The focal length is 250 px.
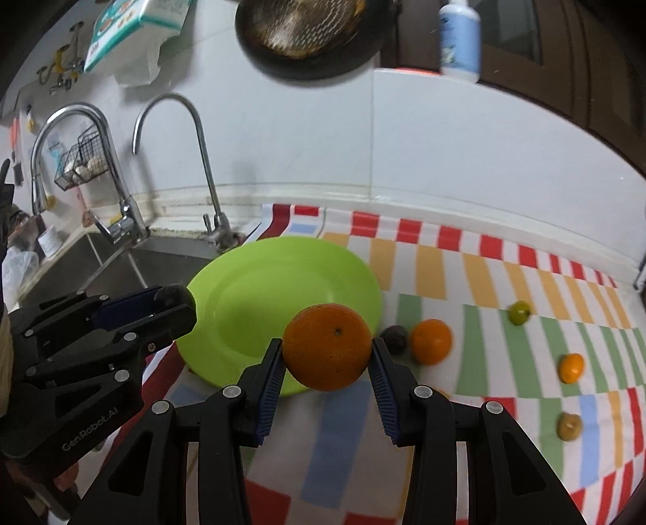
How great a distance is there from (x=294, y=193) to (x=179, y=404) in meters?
0.347

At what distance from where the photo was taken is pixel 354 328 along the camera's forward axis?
10.3cm

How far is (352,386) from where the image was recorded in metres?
0.192

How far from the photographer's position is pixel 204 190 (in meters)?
0.438

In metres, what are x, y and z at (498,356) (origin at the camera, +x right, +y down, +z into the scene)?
(0.173, 0.079, 0.198)

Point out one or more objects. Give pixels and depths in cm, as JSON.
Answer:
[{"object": "large orange", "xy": [327, 346], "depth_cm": 9.7}, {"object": "striped cloth", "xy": [485, 283], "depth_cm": 27.9}]

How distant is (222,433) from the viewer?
0.053 metres

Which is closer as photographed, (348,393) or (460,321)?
(348,393)

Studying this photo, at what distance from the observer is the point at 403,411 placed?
0.066m

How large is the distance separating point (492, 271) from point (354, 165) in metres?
0.256

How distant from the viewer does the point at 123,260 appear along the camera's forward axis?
15.91 inches

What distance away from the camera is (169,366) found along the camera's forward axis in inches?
8.01

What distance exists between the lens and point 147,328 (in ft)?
0.353

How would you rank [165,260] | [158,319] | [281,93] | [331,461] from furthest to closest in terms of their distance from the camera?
[165,260]
[281,93]
[331,461]
[158,319]

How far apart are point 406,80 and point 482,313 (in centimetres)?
31.0

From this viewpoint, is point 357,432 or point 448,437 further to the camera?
point 357,432

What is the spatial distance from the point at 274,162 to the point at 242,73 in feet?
0.552

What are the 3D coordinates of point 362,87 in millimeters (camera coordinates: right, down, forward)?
(48, -259, 263)
